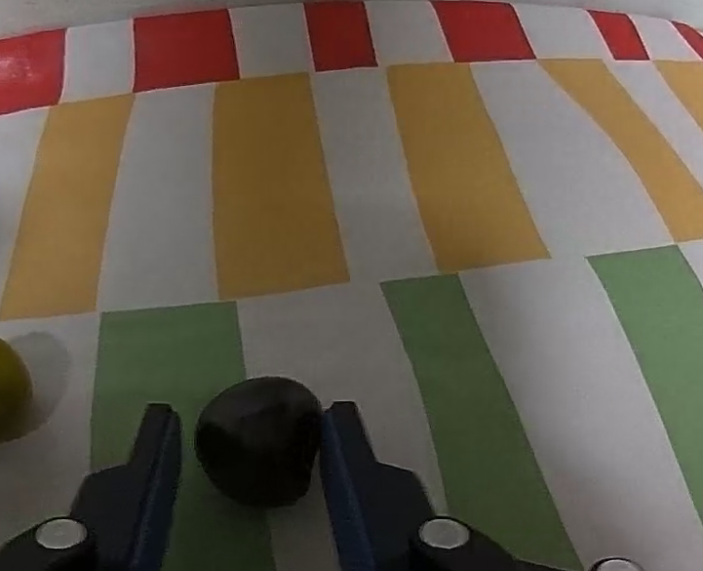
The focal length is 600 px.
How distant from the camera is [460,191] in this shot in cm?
19.7

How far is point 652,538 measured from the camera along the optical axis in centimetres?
12.7

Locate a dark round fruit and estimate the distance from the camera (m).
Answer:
(258,452), 0.117 m

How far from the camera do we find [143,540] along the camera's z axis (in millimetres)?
78

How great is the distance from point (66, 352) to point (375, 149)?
122 millimetres

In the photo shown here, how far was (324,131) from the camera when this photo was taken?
0.694 feet

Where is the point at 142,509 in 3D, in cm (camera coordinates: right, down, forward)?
(-3.1, 3.5, 8.3)

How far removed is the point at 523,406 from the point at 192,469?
0.084 metres

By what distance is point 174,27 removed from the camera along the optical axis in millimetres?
233

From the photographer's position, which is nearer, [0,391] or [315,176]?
[0,391]

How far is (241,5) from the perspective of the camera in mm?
240

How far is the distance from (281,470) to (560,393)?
0.256 ft

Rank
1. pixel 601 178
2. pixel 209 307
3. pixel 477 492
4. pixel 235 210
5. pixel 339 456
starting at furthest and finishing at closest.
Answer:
pixel 601 178, pixel 235 210, pixel 209 307, pixel 477 492, pixel 339 456

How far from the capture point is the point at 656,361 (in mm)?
160

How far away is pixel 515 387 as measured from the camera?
0.153m

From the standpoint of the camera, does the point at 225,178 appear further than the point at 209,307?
Yes

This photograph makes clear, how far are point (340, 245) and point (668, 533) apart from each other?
12.4 centimetres

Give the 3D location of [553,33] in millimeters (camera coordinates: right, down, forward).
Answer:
(101, -117, 260)
